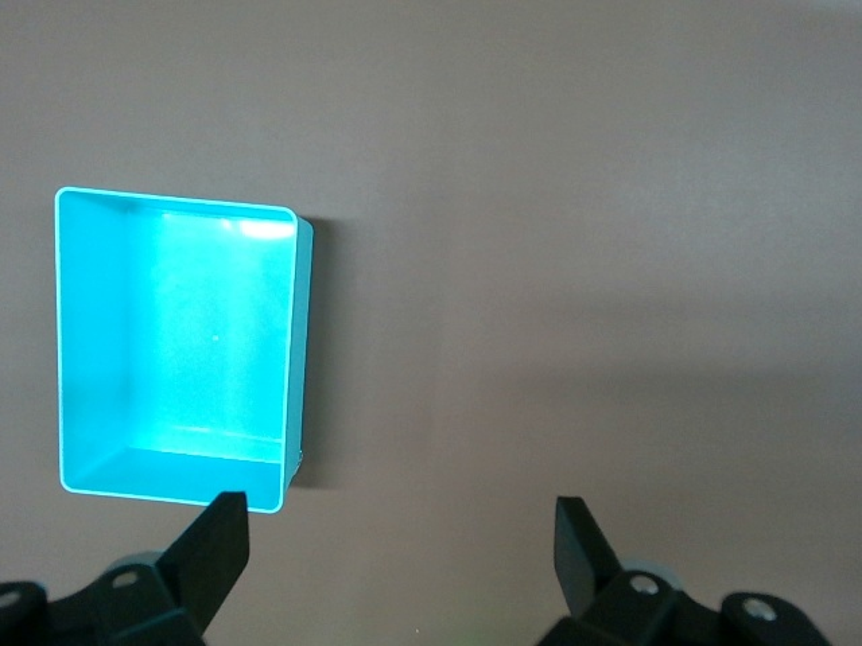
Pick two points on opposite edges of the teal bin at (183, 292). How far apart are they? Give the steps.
Physical span: about 25.0 cm
Edge pixels: (59, 344), (305, 356)
Span in pixels = sqrt((305 - 59)^2 + (356 - 344)^2) = 246 px
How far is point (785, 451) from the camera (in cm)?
63.9
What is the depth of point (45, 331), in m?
0.631
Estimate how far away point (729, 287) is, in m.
0.610
